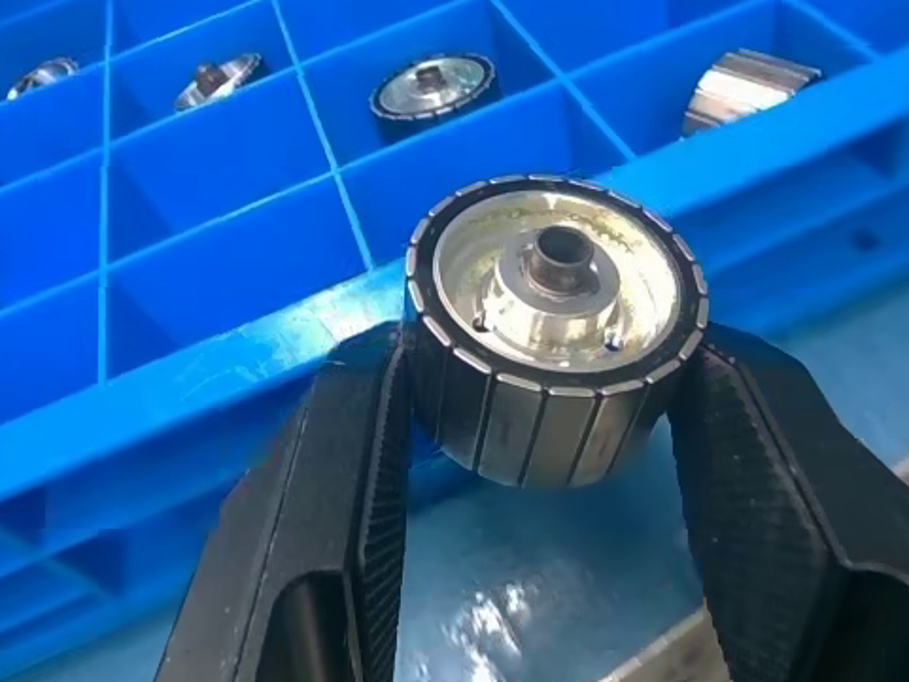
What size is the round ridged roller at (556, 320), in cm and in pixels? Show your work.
Actual size ≈ 4.0 cm
Endpoints: (556, 178), (556, 486)
Size in the image = 486 − 178 = 308 px
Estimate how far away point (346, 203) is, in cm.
14.3
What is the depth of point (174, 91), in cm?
21.5
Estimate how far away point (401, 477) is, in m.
0.080
